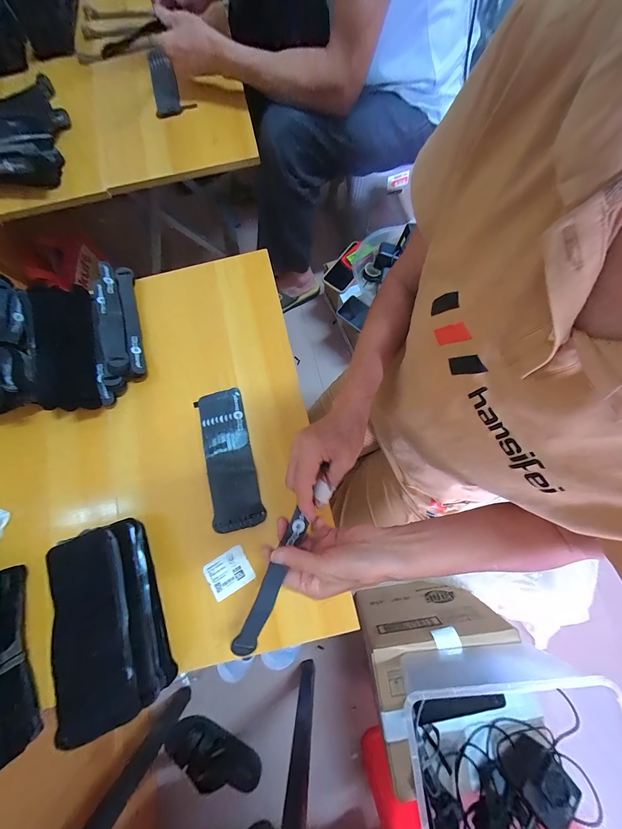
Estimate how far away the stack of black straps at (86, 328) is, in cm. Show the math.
Endpoints: (100, 262), (100, 408)
Physical size ≈ 22.2 cm
Size in the image = 408 - 262 = 146 px
Focal length ≈ 280 px
Distance = focal length × physical size / size in the image = 280 × 22.2 / 146 = 42.6 cm
